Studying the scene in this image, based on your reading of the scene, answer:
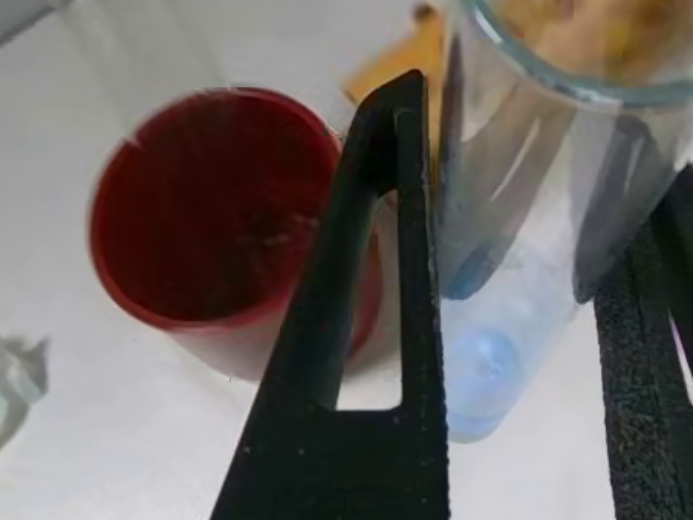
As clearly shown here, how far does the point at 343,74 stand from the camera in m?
0.420

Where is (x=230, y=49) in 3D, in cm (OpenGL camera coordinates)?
(-5.1, 9.5, -43.9)

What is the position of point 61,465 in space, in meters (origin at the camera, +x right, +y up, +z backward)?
(-0.105, -0.075, -0.388)

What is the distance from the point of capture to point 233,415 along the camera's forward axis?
1.240ft

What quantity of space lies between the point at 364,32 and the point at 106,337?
0.544ft

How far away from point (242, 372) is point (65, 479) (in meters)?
0.091

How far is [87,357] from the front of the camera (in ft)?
1.318

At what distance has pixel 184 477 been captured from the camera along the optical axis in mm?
375

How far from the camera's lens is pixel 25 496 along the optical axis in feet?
1.272

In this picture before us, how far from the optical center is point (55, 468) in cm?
38.8

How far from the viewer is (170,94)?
0.438m

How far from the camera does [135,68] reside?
1.471 feet

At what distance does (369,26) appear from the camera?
1.398 ft

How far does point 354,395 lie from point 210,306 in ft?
0.201

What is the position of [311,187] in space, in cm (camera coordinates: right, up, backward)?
(-1.2, 2.7, -35.6)
